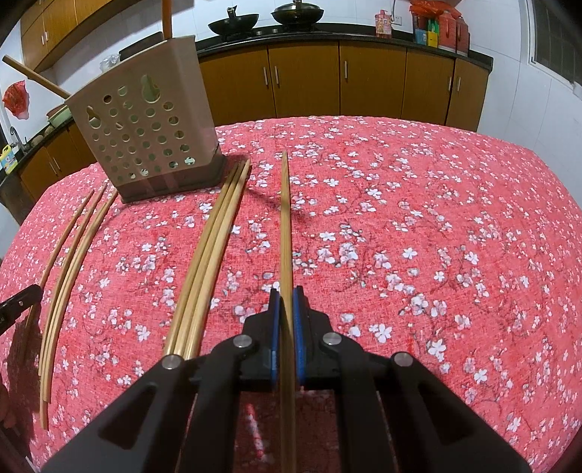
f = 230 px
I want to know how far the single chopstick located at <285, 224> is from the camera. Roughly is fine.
166 millimetres
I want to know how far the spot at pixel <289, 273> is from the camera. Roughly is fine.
136 millimetres
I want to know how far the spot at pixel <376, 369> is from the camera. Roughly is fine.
66 millimetres
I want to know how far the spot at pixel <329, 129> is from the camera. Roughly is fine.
270 millimetres
